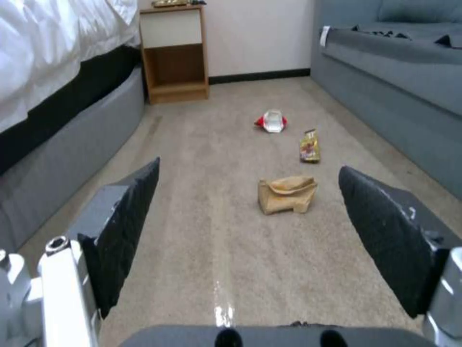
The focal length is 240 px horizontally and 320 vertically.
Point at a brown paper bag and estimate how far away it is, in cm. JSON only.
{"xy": [291, 193], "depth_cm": 72.9}
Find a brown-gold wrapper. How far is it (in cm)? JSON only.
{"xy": [310, 154], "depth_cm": 94.2}
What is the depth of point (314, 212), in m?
0.714
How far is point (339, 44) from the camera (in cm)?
132.5
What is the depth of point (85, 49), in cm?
86.4
